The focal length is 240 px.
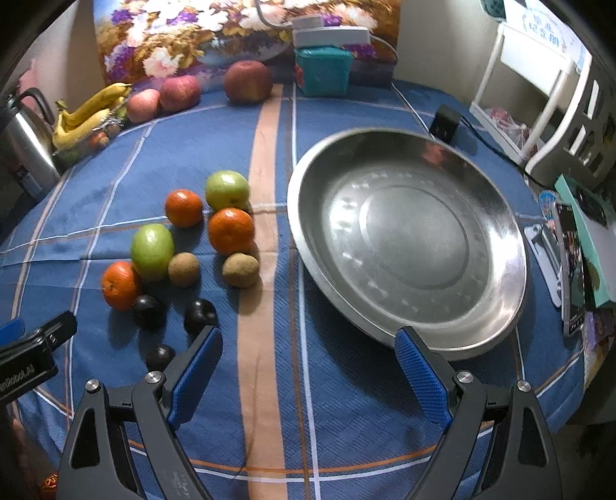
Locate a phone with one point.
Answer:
(574, 269)

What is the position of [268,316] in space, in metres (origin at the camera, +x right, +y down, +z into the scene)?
(-0.027, 0.036, 0.162)

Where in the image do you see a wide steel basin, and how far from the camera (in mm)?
(416,239), 194 mm

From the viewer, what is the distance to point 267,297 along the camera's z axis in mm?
168

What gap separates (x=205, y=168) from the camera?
0.22 meters

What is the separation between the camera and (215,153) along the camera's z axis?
0.769 feet

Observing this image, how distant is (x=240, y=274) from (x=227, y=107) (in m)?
0.29

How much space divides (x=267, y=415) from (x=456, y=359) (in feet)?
0.42

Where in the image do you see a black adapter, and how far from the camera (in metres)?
(445, 122), 0.247 metres

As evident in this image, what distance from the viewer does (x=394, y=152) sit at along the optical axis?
22.6 centimetres

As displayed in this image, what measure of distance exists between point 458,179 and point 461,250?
3.65 inches

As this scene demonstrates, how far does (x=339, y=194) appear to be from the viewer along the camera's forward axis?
211 millimetres

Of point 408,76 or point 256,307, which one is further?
point 408,76

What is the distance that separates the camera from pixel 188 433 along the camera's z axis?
12.0cm

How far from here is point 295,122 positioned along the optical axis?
0.857 ft

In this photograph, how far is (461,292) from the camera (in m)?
0.17

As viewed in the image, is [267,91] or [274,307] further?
[267,91]

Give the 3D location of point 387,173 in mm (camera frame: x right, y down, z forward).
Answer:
(85, -97, 227)

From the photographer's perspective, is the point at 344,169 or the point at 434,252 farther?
the point at 344,169

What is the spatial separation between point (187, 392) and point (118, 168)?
342 millimetres
